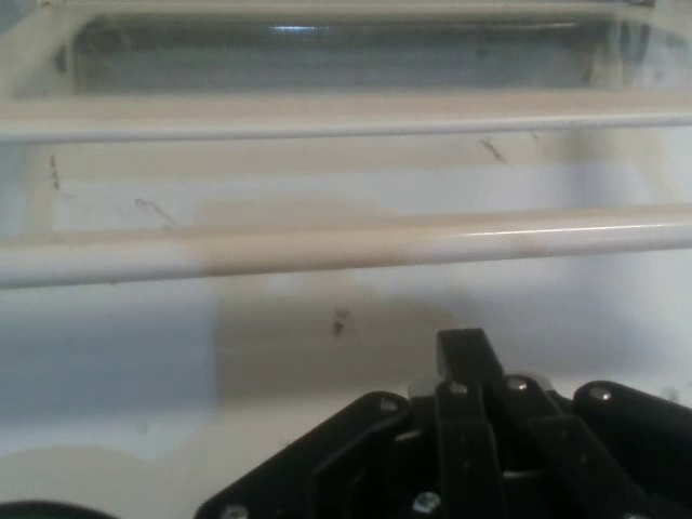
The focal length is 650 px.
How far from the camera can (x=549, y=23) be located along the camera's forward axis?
0.459 meters

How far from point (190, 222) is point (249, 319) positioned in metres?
0.073

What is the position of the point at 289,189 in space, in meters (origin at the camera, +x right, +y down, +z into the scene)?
(-0.035, -0.042, 0.399)

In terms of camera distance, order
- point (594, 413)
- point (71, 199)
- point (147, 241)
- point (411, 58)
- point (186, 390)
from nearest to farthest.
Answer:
point (594, 413) < point (147, 241) < point (186, 390) < point (71, 199) < point (411, 58)

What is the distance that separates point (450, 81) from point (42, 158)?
27.2 cm

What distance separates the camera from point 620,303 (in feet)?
1.219

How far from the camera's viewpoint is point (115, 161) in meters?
0.401

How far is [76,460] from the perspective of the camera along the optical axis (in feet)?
0.998

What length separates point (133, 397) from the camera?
0.323 meters

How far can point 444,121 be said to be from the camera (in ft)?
0.760

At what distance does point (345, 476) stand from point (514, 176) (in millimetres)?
331

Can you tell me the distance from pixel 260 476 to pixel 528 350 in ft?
0.876

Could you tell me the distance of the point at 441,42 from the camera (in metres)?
0.465

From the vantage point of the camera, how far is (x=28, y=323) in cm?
34.0

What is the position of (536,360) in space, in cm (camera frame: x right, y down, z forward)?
(10.1, 5.4, 34.8)

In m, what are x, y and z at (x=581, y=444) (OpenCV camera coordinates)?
(0.039, 0.031, 0.109)

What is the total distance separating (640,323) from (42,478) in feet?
1.029

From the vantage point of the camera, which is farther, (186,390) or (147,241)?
(186,390)

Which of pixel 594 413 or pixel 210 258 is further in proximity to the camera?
pixel 210 258

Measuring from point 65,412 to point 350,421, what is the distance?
0.237m

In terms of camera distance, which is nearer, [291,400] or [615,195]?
[291,400]

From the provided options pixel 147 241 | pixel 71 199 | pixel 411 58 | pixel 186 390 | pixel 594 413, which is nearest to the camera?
pixel 594 413

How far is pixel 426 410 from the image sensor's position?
0.133 metres
